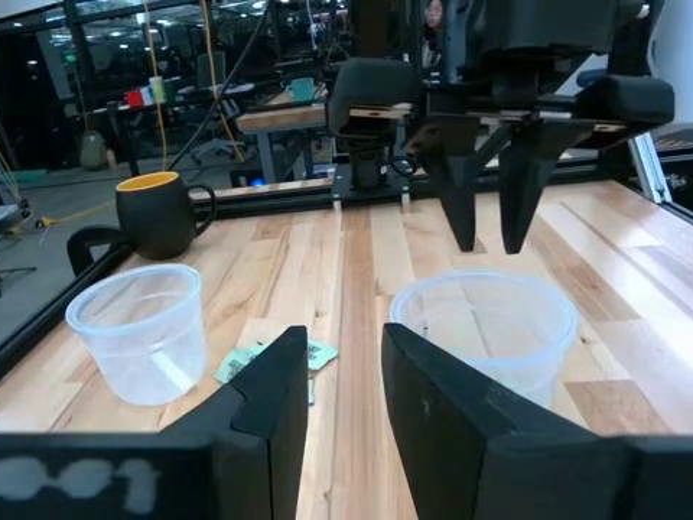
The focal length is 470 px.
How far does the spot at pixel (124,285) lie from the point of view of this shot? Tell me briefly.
Approximately 385 mm.
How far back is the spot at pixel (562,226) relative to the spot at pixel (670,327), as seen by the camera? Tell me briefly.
About 201 mm.
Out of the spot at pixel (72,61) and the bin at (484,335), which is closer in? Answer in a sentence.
That would be the bin at (484,335).
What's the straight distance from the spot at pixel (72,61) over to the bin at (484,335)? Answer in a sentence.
My estimate is 5387 mm.
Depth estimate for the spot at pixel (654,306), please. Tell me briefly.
Somewhere near 428 mm.
